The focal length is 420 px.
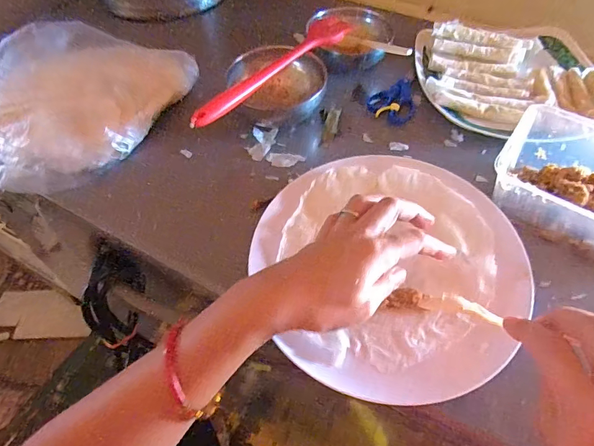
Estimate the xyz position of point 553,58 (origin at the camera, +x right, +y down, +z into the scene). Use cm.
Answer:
(34.2, -22.0, 56.3)

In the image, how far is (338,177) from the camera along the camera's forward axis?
1.411ft

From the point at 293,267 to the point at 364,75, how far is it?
0.342 meters

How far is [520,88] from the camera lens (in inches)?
20.16

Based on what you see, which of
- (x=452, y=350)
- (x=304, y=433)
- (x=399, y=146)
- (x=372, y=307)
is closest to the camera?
(x=372, y=307)

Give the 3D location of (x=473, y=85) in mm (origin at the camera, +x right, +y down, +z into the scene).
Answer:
(217, -169, 518)

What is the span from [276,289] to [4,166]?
1.159ft

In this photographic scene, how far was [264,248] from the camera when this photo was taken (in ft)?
1.284

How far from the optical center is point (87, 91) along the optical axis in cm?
48.1

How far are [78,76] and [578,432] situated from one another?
0.561m

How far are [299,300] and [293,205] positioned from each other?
15.7 cm

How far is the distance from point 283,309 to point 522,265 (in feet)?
0.759

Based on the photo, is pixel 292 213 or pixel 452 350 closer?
pixel 452 350

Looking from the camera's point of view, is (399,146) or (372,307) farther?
(399,146)

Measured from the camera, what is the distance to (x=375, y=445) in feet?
3.257

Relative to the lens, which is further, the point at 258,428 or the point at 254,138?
the point at 258,428

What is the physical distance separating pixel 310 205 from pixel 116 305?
22.1 centimetres

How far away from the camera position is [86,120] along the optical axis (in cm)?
46.9

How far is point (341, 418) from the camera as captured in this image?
1.029m

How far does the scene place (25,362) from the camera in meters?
1.197

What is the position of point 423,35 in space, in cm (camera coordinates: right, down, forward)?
(16.9, -25.0, 56.2)

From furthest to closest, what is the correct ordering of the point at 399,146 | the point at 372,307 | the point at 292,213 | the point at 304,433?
the point at 304,433, the point at 399,146, the point at 292,213, the point at 372,307

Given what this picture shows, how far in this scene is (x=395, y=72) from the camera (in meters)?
0.538
